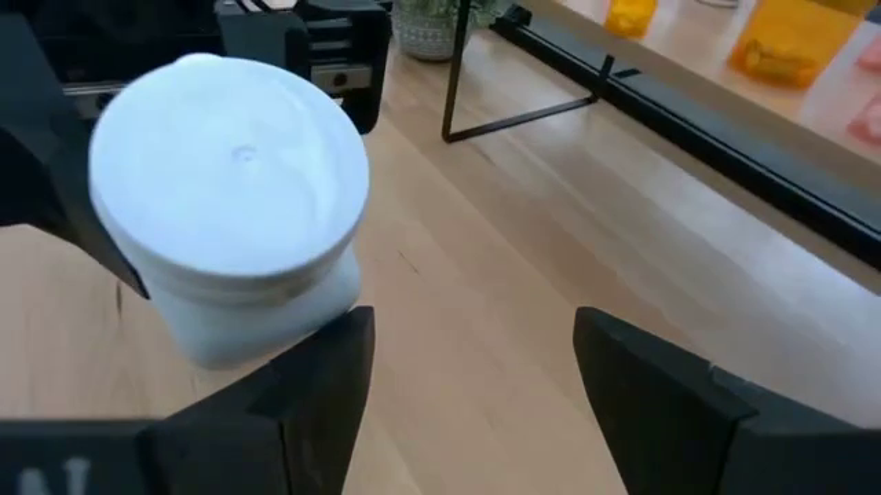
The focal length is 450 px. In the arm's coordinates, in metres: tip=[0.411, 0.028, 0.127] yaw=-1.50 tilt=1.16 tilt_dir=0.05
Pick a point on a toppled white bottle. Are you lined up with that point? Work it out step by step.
Toppled white bottle: at (230, 173)
Spot straight below the gripper: below the picture
Gap right in the picture ~ -0.050 m
Gap up in the picture ~ 0.004 m
Picture right, in the arm's axes = (cos(yaw), sin(yaw)) = (cos(-1.50), sin(-1.50)) = (0.071, -0.997)
Picture up, in the arm's axes = (-sin(yaw), cos(yaw)) = (0.997, 0.071)
Move = gap right * picture right + gap up * picture up = -0.050 * (0.071, -0.997) + 0.004 * (0.997, 0.071) = (0.000, 0.050) m
Goal = tip + move = (0.411, 0.028) + (0.000, 0.050) = (0.411, 0.078) m
Length of the move = sqrt(0.000**2 + 0.050**2) = 0.050 m
Lined up (within 0.02 m)? 0.050 >= 0.02, so no
